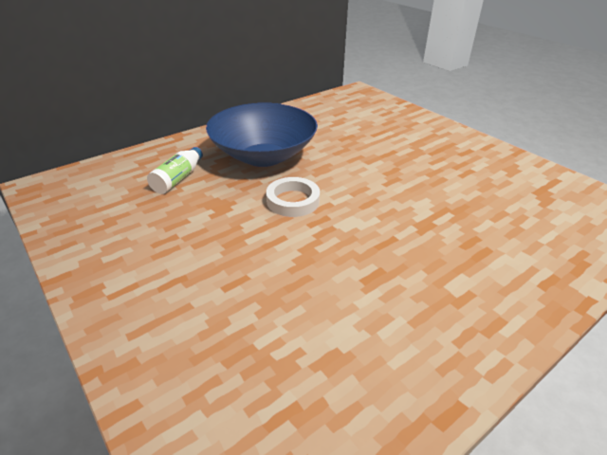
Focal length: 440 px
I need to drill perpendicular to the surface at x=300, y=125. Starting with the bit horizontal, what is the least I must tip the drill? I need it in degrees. 41
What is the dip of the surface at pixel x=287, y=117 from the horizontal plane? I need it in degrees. 53
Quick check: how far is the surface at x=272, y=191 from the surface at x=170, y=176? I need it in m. 0.211
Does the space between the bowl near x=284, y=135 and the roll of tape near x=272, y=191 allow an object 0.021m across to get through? Yes
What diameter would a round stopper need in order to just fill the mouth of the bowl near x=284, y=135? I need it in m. 0.240
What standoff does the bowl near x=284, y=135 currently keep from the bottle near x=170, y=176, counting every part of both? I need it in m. 0.038
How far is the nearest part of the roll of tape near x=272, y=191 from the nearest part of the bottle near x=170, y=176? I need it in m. 0.184
